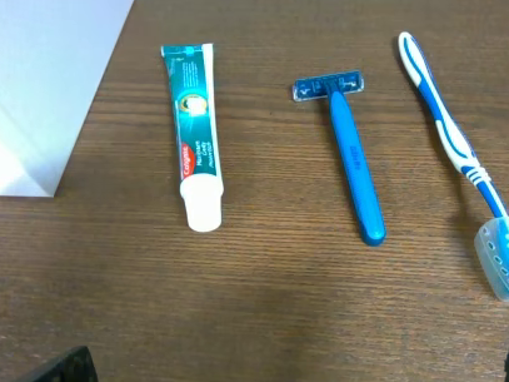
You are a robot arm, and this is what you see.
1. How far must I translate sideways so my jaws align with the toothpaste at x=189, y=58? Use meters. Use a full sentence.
Compared with the fingertips, the toothpaste at x=189, y=58 sits off to the side by 0.067 m left.
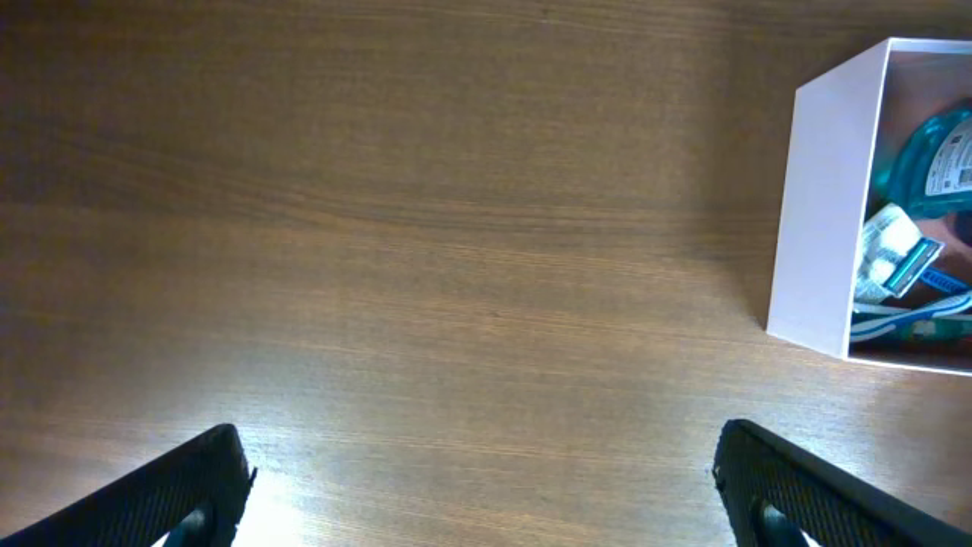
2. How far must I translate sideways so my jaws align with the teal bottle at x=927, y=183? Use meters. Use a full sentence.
Compared with the fingertips, the teal bottle at x=927, y=183 sits off to the side by 0.300 m right.
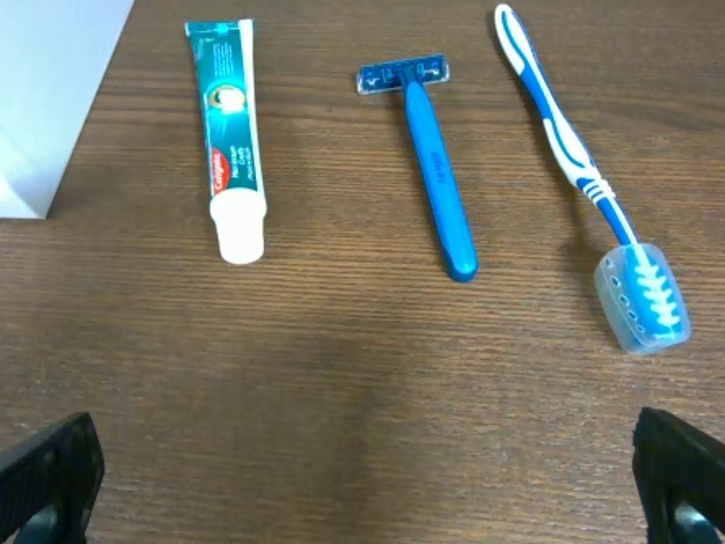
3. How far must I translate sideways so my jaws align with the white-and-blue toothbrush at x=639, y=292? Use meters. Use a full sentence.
Compared with the fingertips, the white-and-blue toothbrush at x=639, y=292 sits off to the side by 0.094 m right.
